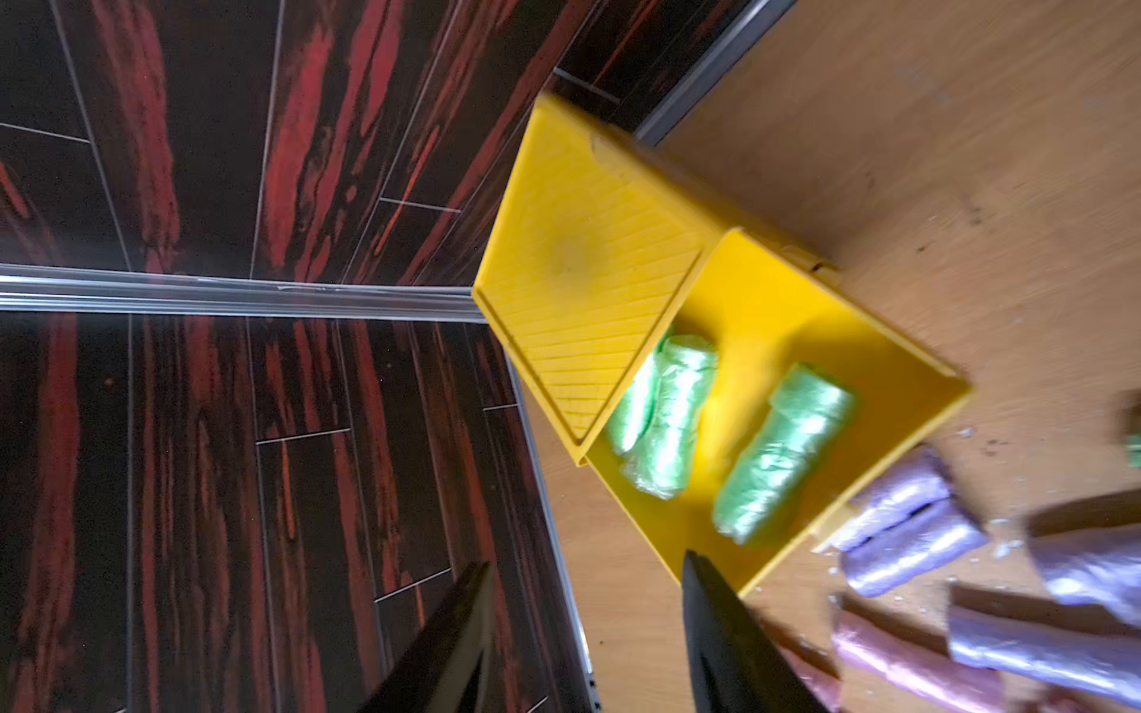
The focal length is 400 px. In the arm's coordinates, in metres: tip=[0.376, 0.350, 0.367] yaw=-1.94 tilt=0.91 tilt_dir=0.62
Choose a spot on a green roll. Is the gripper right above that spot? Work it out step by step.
Green roll: pixel (810, 402)
Going straight down, the gripper lands at: (824, 450)
Gap right in the picture ≈ -0.005 m
Gap up in the picture ≈ 0.024 m
Picture right, in the arm's axes = (cos(yaw), sin(yaw)) = (cos(-1.94), sin(-1.94)) = (-0.361, -0.933)
Picture up, in the arm's axes = (-sin(yaw), cos(yaw)) = (0.933, -0.361)
Move = gap right * picture right + gap up * picture up = -0.005 * (-0.361, -0.933) + 0.024 * (0.933, -0.361) = (0.024, -0.004) m
Goal = tip + move = (0.376, 0.350) + (0.024, -0.004) = (0.400, 0.346) m
Length of the move = sqrt(0.024^2 + (-0.004)^2) = 0.024 m
Lined up (within 0.02 m)? 0.024 >= 0.02, so no
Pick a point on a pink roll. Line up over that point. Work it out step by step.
Pink roll: pixel (964, 689)
Going straight down, the gripper lands at: (824, 450)
Gap right in the picture ≈ 0.048 m
Gap up in the picture ≈ -0.180 m
Picture right, in the arm's axes = (cos(yaw), sin(yaw)) = (cos(-1.94), sin(-1.94)) = (-0.361, -0.933)
Picture up, in the arm's axes = (-sin(yaw), cos(yaw)) = (0.933, -0.361)
Move = gap right * picture right + gap up * picture up = 0.048 * (-0.361, -0.933) + (-0.180) * (0.933, -0.361) = (-0.185, 0.020) m
Goal = tip + move = (0.376, 0.350) + (-0.185, 0.020) = (0.191, 0.370) m
Length of the move = sqrt((-0.185)^2 + 0.020^2) = 0.186 m
Lined up to begin with (within 0.02 m)? 0.186 >= 0.02, so no
